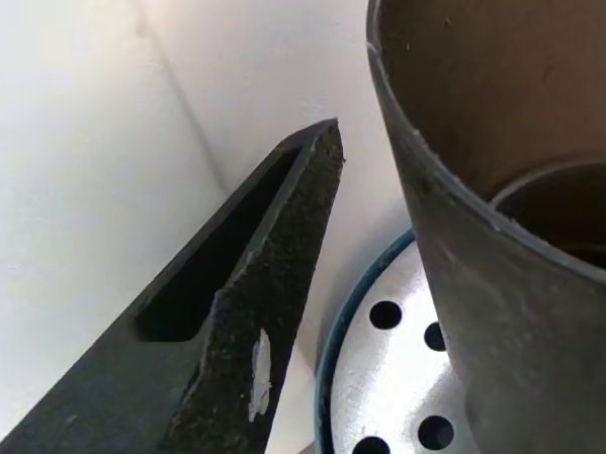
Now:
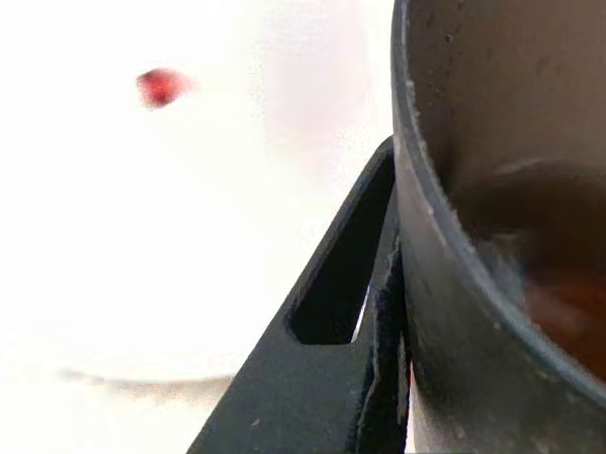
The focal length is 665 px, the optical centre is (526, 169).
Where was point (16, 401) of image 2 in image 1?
out of view
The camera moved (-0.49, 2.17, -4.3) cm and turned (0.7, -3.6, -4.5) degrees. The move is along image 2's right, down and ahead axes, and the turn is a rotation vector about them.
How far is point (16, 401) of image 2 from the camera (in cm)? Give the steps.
In image 1: out of view, so can't triangulate
Depth by eye ≈ 21.4 cm
